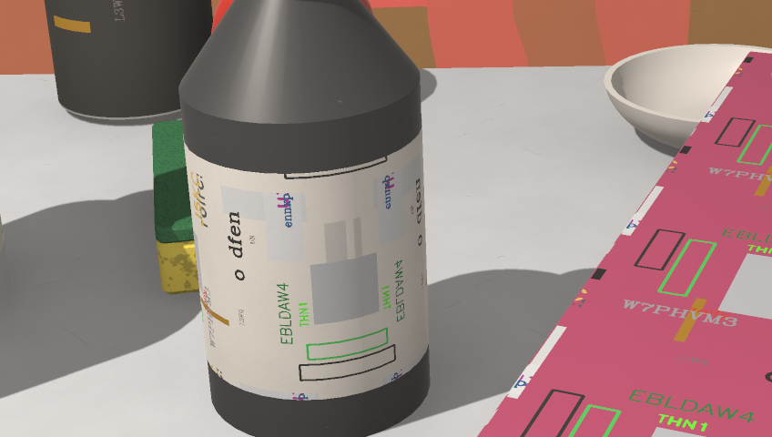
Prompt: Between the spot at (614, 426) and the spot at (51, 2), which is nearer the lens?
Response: the spot at (614, 426)

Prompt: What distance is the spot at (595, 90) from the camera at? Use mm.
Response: 676 millimeters

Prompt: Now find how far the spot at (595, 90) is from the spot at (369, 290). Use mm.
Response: 298 millimeters

